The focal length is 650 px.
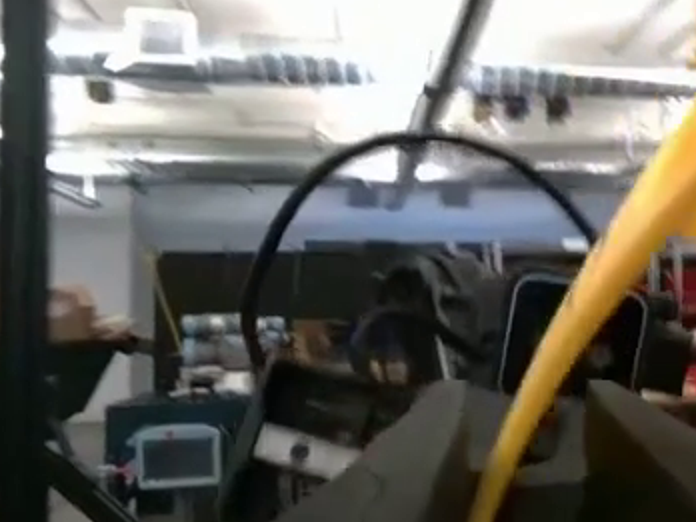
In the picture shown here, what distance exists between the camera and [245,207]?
5.237m

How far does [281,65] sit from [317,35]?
0.300 meters

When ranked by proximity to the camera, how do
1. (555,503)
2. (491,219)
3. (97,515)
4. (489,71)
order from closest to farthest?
(555,503), (97,515), (489,71), (491,219)

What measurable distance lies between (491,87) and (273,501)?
464.2cm

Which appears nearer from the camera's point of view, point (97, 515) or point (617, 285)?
point (617, 285)

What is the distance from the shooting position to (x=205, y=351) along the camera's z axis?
274.3 cm

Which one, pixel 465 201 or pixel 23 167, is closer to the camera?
pixel 23 167

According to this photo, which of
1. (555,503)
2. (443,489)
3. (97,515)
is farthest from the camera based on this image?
(97,515)

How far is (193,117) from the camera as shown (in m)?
5.161

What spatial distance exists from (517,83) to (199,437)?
322.1 centimetres

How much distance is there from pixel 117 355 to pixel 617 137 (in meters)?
4.089

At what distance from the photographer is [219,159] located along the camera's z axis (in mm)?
5235

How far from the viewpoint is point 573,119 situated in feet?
15.961

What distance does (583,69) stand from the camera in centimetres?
435.1

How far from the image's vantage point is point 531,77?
14.512ft

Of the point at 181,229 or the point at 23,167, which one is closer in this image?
the point at 23,167

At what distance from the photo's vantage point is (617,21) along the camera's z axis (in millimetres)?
3962

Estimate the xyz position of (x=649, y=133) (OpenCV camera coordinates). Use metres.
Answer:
(2.333, -1.005, 4.755)

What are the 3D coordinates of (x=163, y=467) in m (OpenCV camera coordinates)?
(-0.680, 0.776, 2.532)

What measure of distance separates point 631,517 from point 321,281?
175.64 inches

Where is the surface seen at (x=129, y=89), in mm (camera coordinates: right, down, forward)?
(-1481, -1185, 4859)

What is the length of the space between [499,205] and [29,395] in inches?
181.24

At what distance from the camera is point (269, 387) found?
0.705 ft
